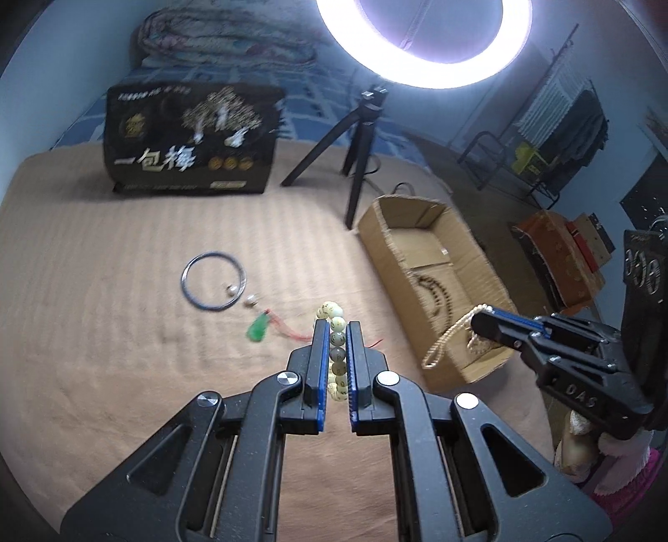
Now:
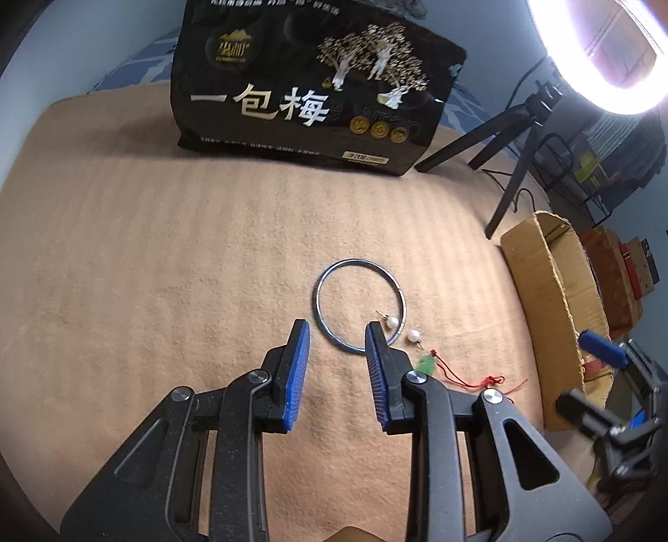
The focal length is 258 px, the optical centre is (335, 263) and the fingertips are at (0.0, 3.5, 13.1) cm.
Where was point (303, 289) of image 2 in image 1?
[177, 273]
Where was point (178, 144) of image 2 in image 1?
[113, 190]
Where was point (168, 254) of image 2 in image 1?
[106, 257]
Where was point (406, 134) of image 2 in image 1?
[251, 161]
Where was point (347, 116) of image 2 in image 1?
[207, 159]
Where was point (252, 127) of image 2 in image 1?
[153, 176]
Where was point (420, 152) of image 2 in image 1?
[268, 171]
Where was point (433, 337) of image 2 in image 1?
[270, 301]
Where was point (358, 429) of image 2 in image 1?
[208, 361]
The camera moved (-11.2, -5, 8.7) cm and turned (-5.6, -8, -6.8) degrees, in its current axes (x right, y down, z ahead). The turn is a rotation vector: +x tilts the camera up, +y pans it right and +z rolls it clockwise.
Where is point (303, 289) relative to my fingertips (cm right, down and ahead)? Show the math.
Same point in image 1: (177, 273)
Lens distortion: too large to triangulate
Estimated depth ≈ 17.3 cm
Right of the camera = (x - centre x) · depth / focal length = (303 - 335) · 17.3 / 258 = -2.1 cm
Down from the camera = (y - centre y) · depth / focal length = (289 - 263) · 17.3 / 258 = 1.7 cm
Offset = (right, down, depth) - fingertips = (-2.1, 1.7, 17.3) - (0.0, 3.5, 13.1) = (-2.1, -1.8, 4.2) cm
If I closed now, would that point be between the fingertips? no
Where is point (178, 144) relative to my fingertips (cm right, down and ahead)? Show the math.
Same point in image 1: (113, 190)
Lens distortion: too large to triangulate
Estimated depth ≈ 18.2 cm
Right of the camera ≈ -14.1 cm
Down from the camera ≈ -10.7 cm
Offset = (right, down, depth) - fingertips = (-14.1, -10.7, 18.2) - (0.0, 3.5, 13.1) = (-14.1, -14.2, 5.1) cm
If I closed now, would that point be between the fingertips? no
